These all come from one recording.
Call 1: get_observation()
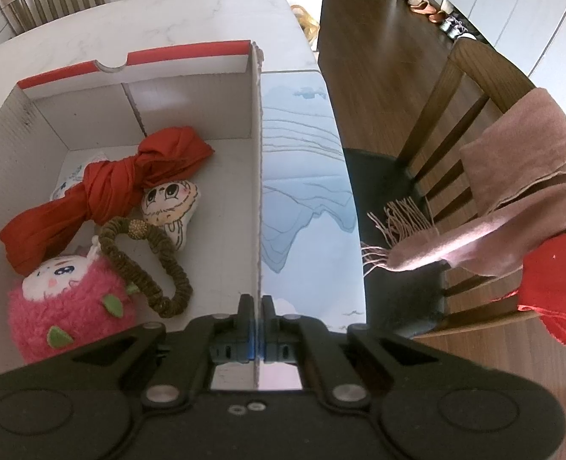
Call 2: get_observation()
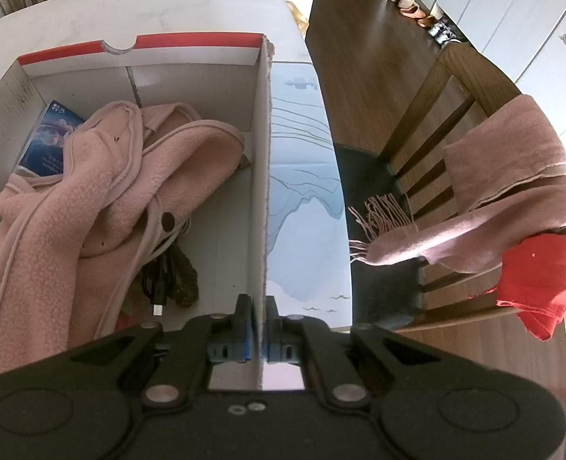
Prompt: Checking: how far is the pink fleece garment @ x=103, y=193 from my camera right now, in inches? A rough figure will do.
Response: 6

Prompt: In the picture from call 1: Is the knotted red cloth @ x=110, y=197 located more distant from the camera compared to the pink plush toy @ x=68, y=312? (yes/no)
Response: yes

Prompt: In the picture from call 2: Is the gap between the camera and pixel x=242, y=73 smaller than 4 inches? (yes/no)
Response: no

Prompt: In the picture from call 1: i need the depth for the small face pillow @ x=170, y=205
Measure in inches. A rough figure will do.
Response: 8

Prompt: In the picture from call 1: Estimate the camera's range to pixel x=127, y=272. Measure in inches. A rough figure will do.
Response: 7

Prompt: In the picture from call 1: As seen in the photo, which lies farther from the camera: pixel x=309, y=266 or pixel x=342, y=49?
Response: pixel x=342, y=49

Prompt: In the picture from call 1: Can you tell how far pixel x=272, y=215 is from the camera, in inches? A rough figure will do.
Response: 10

